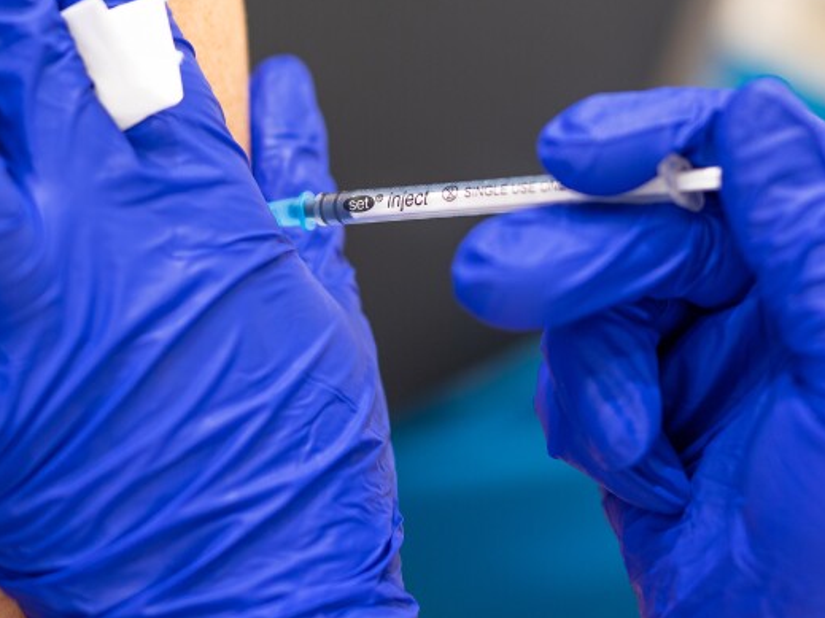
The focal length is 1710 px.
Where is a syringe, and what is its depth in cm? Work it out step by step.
Position in the image: (485, 197)
Endpoints: (272, 210), (720, 181)
Size in pixels = √((720 - 272)² + (210 - 181)²) = 449 px
Actual size ≈ 9.3 cm
Distance = focal length · actual size / size in pixels = 1710 · 9.3 / 449 = 35.4 cm
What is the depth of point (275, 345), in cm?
36.1
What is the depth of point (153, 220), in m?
0.345
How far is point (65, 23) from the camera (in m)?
0.339
